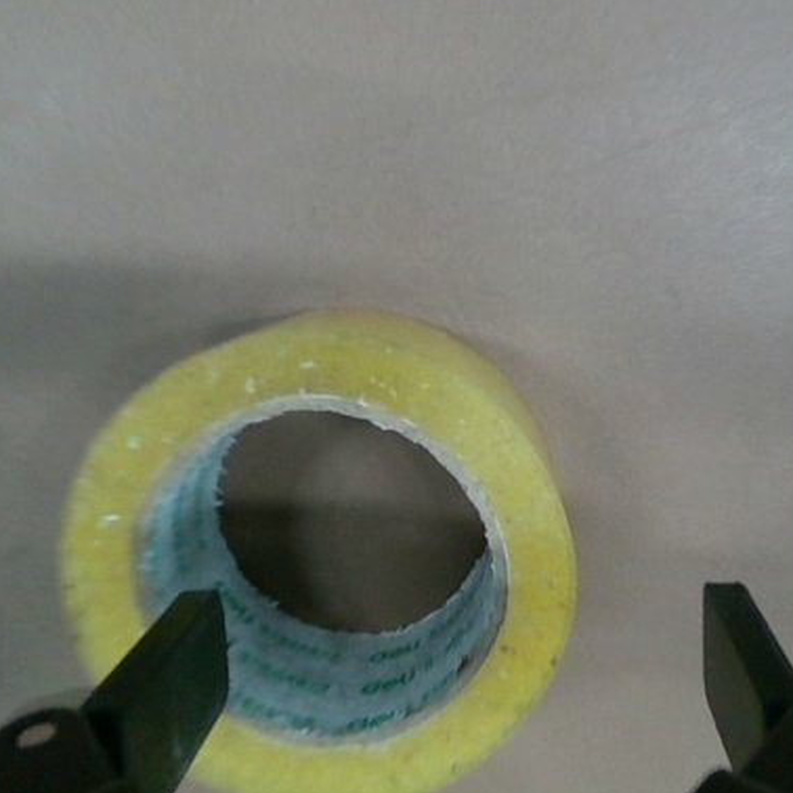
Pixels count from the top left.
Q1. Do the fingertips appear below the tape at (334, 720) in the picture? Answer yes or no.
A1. No

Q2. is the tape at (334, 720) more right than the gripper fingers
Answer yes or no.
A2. No

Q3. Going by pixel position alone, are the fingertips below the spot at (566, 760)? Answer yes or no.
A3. No

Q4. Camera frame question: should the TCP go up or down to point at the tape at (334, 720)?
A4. down

